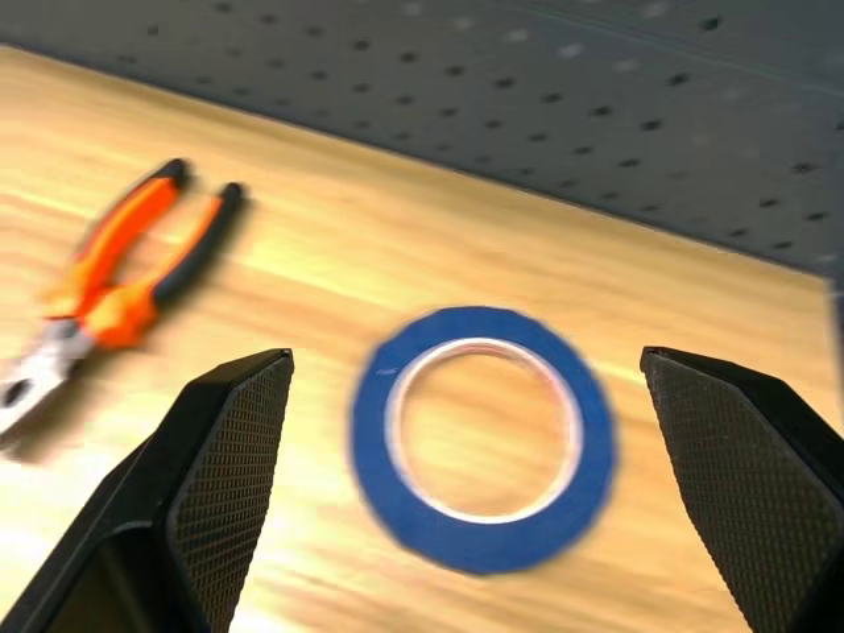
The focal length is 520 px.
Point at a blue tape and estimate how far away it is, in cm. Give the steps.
Pixel: (467, 543)
Edges: (421, 319), (542, 560)
Apparent size = sqrt((542 - 421)**2 + (560 - 319)**2) = 270 px
Actual size ~ 11.1 cm
Distance = focal length * actual size / apparent size = 520 * 11.1 / 270 = 21.4 cm
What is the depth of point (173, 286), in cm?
22.5
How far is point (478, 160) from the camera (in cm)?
27.9
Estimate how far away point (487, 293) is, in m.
0.253
